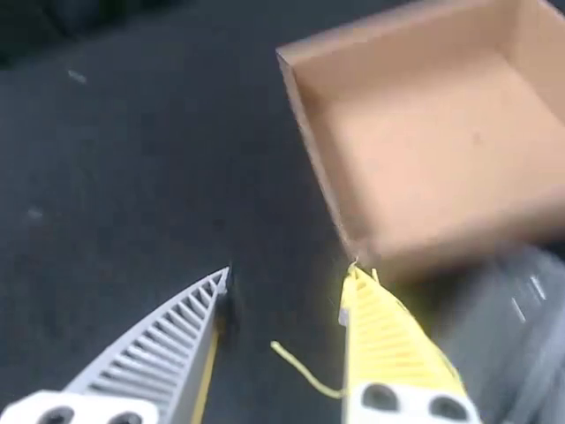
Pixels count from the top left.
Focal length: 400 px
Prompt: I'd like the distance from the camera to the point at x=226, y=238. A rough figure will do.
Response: 26 cm from the camera.

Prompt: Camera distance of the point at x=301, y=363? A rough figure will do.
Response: I'd say 22 cm.

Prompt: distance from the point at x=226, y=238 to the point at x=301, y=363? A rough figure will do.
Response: Just about 9 cm.

